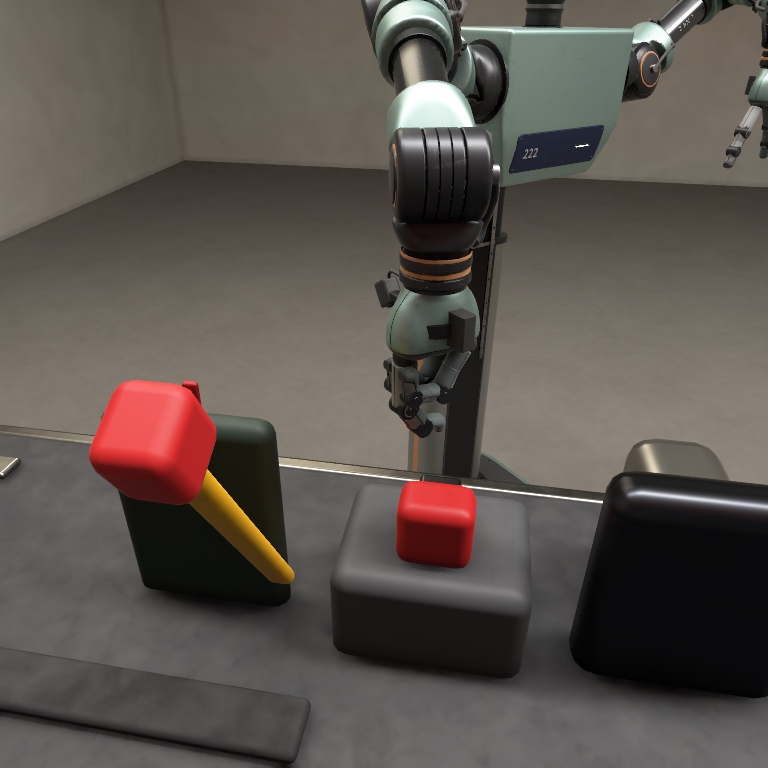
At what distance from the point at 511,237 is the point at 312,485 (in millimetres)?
4058

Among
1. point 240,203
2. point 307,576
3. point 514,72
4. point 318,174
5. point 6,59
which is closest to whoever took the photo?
point 307,576

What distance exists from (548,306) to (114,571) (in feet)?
10.185

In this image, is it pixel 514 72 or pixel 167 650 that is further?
pixel 514 72

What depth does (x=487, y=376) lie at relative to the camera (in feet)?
5.242

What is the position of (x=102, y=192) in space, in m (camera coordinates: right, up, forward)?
(-2.493, 1.696, 5.510)

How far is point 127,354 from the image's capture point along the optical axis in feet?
9.705

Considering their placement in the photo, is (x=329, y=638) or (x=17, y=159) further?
(x=17, y=159)

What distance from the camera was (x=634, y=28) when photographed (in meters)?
1.222

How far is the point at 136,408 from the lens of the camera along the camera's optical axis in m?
0.329

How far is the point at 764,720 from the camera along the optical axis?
0.594 m

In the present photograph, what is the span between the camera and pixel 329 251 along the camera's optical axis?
428.8 cm

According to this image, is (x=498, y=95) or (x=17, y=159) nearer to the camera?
(x=498, y=95)

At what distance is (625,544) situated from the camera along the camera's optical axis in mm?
544

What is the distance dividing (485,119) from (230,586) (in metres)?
0.827

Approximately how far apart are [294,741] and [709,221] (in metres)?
5.484

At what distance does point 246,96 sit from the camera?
6.476 meters

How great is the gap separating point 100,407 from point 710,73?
5987mm

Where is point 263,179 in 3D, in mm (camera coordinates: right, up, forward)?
(-1191, 2022, 6151)

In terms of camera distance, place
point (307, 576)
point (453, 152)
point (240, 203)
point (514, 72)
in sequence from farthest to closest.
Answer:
point (240, 203) > point (514, 72) > point (307, 576) > point (453, 152)

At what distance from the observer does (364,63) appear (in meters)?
6.136

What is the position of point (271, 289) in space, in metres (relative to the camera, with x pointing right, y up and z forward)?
(-0.666, 0.559, 3.681)

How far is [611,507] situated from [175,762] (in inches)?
17.65
